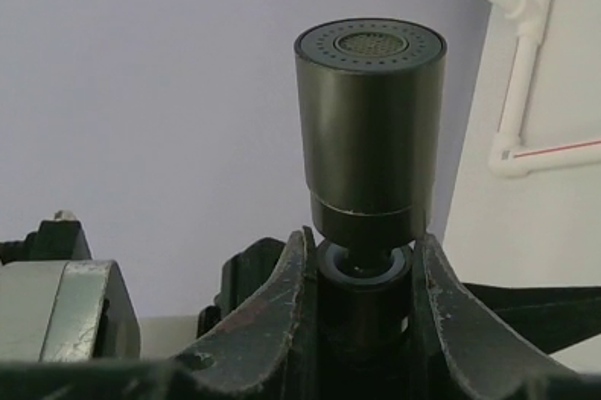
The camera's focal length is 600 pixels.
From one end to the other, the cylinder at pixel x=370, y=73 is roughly 0.05 m.
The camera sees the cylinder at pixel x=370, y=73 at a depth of 0.10 m.
